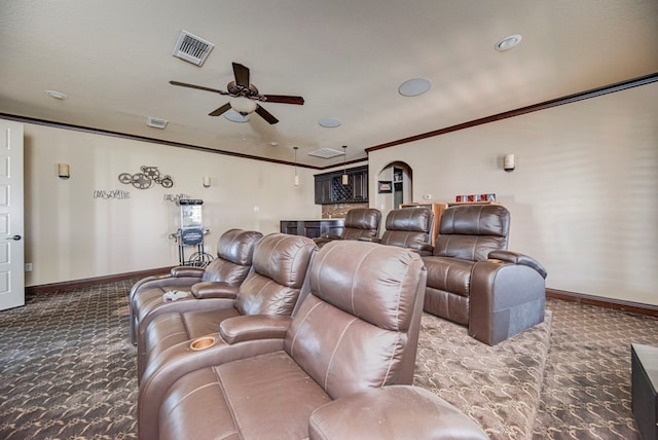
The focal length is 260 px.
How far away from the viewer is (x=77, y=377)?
185 cm

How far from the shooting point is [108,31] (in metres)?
2.15

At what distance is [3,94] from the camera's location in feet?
10.4

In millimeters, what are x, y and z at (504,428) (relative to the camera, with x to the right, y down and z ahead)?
(890, 1058, 1330)

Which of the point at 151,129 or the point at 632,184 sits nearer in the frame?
the point at 632,184

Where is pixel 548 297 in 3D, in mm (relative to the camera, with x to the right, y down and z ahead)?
(3041, 1075, 3627)

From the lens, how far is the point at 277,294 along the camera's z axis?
1.57 m

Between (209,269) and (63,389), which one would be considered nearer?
(63,389)

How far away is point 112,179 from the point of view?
15.0 feet

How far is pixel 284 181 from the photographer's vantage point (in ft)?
23.6

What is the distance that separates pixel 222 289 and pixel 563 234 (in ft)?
14.0

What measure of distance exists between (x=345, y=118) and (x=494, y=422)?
386 cm

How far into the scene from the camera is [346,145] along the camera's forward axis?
221 inches

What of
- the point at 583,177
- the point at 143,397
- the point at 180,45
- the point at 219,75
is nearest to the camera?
the point at 143,397

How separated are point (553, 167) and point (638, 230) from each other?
1135 mm

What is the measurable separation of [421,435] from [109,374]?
7.53 feet

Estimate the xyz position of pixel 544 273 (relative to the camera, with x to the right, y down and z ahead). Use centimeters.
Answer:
(201, 50, 245)

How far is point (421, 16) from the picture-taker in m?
2.03

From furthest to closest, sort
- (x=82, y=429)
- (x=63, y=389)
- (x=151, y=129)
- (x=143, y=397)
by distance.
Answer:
(x=151, y=129)
(x=63, y=389)
(x=82, y=429)
(x=143, y=397)

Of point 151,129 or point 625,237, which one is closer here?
point 625,237

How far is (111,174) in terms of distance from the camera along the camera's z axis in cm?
455

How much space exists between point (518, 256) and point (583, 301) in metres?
2.04

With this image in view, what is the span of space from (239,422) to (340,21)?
257cm
